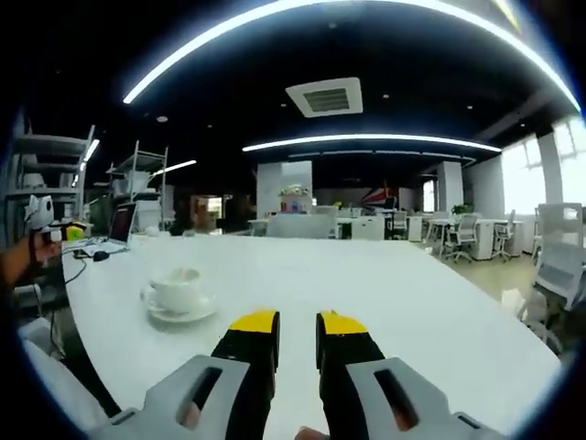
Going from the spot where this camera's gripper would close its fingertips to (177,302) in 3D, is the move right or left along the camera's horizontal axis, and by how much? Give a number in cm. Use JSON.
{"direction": "left", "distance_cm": 20.2}

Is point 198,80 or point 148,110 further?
point 148,110

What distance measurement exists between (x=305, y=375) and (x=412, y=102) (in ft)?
11.088

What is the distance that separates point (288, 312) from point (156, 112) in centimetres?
366.3

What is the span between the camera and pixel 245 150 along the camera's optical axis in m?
4.611

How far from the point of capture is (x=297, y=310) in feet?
1.076

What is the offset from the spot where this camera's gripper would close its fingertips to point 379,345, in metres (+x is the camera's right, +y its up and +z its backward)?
(0.100, -0.112, -0.078)

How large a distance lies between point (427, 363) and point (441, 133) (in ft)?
14.901

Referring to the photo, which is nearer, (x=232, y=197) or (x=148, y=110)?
(x=148, y=110)

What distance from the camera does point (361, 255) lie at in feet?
2.396

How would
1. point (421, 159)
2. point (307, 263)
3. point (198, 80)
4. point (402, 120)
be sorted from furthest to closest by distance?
point (421, 159), point (402, 120), point (198, 80), point (307, 263)

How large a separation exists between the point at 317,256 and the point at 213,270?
0.396m

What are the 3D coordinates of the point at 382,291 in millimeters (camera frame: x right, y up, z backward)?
(191, -156, -385)

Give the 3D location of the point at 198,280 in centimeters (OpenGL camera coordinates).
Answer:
(-16.4, -9.8, -27.9)

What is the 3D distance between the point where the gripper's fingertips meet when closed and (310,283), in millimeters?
350

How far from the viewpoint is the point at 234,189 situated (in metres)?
5.579

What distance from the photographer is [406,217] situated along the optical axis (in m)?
4.992

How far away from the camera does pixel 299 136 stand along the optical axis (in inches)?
154.14

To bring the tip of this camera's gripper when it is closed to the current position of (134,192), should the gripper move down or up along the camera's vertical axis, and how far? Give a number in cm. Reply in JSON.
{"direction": "up", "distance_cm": 45.2}

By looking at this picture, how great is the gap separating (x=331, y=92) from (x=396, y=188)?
3939mm

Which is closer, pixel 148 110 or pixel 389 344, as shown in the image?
pixel 389 344

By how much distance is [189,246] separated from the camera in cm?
94.8

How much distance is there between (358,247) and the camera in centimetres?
88.1

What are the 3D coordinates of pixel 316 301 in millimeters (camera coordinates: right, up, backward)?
(38, -159, -363)

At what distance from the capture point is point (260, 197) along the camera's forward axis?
5759mm

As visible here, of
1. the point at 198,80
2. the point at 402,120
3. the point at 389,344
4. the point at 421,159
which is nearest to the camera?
the point at 389,344

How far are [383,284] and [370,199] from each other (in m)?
5.255
